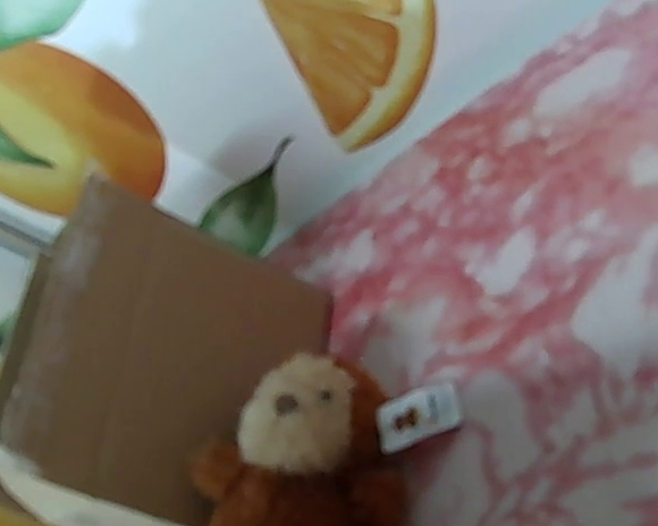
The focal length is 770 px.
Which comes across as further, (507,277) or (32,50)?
(32,50)

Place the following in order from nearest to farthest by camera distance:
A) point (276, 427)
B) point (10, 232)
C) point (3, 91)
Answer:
point (276, 427) → point (3, 91) → point (10, 232)

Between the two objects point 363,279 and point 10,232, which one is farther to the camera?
point 10,232

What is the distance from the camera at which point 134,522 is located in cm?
50.0

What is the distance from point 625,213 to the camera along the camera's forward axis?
398 millimetres

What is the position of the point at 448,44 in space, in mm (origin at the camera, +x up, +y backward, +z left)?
(172, -574, -92)

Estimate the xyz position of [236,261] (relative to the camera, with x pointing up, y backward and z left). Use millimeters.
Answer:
(2, -594, 73)

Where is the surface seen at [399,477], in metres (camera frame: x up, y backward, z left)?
(-0.134, -0.460, -0.043)

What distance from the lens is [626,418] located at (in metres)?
0.341

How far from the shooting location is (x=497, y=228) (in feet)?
1.612

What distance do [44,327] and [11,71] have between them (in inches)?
12.20

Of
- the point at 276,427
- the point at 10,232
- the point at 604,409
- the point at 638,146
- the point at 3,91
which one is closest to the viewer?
the point at 604,409

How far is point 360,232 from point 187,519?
0.285 meters

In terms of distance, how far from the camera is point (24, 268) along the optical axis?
889 mm

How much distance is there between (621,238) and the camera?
39.3 cm

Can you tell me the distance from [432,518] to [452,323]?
13.0 cm

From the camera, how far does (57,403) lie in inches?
18.44

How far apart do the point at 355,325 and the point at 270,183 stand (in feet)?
0.721

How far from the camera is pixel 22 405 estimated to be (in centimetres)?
45.4

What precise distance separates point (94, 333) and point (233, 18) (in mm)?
269

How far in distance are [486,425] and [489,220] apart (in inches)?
5.83

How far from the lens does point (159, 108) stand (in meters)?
0.684

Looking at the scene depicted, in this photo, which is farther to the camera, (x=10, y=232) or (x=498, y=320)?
(x=10, y=232)
